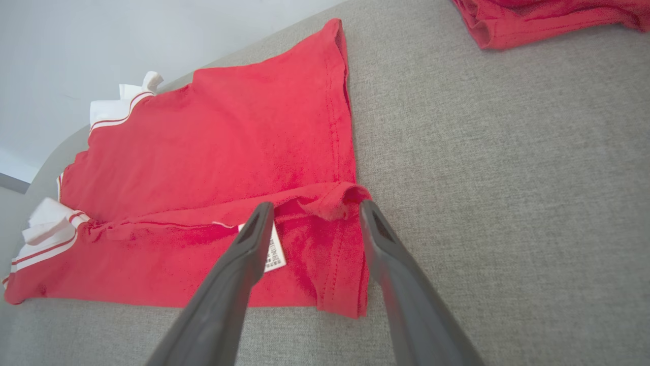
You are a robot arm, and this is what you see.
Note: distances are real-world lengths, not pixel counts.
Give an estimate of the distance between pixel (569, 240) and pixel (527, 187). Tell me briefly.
The Euclidean distance from pixel (569, 240) to pixel (527, 187) measures 3.0 centimetres.
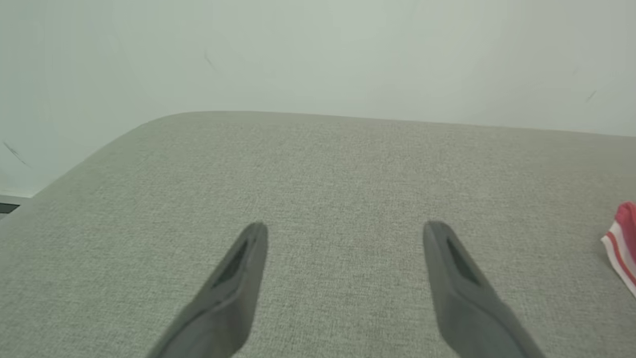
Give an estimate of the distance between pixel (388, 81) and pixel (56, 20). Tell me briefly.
The Euclidean distance from pixel (388, 81) to pixel (56, 20) measures 55.8 centimetres.
